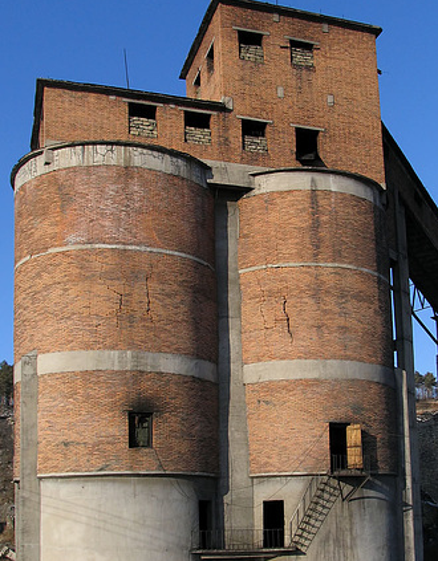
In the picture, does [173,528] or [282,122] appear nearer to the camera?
[173,528]

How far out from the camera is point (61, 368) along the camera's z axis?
25369 mm

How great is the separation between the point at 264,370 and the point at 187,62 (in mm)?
15944

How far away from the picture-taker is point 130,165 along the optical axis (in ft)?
88.9

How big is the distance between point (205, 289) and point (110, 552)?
9274 millimetres

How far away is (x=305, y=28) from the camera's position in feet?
107

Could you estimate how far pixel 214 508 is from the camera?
2666 centimetres

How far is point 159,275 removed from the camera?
26641 millimetres

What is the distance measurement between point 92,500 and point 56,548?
5.69 feet

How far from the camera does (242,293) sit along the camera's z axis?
29206 mm

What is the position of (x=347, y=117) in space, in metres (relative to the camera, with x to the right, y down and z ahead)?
(5.08, -6.46, 32.15)

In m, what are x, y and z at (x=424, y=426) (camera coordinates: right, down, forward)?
(13.04, 9.27, 50.42)

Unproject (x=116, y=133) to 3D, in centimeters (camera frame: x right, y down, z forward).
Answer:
(-367, -526, 2928)

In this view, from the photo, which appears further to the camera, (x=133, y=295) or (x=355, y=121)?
(x=355, y=121)

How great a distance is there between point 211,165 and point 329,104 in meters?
5.85

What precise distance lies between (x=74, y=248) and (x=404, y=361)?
15.4 meters

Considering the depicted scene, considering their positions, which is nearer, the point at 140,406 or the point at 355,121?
the point at 140,406

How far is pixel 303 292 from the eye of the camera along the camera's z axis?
93.0 ft

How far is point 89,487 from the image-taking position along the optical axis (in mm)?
24337

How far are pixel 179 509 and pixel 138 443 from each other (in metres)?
2.46

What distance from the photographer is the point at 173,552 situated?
24.6 metres
